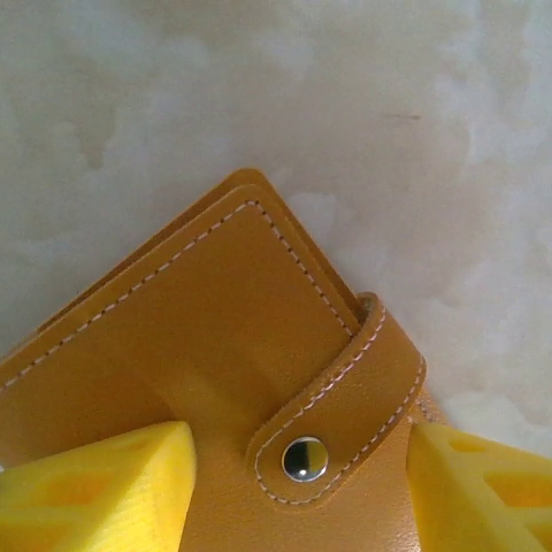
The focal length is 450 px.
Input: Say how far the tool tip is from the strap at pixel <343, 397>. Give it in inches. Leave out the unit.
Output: 0.6
